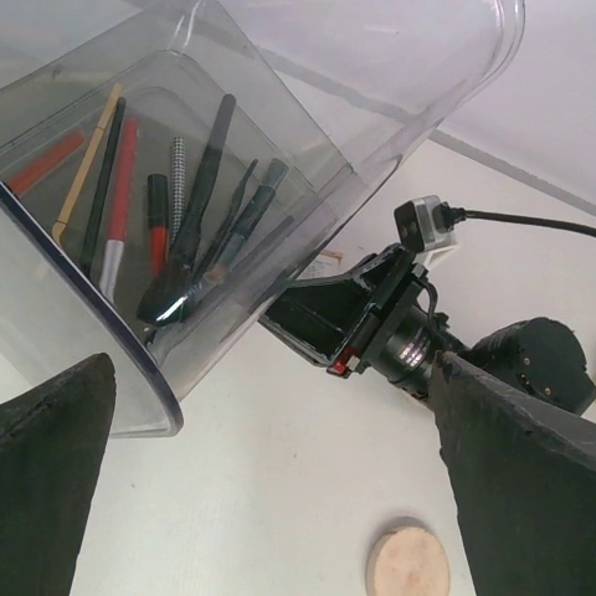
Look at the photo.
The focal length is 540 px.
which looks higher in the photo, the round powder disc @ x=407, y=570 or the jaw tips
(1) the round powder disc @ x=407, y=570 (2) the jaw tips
2
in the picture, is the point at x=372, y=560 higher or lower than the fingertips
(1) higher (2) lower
2
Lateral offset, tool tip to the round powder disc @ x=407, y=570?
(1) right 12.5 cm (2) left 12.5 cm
1
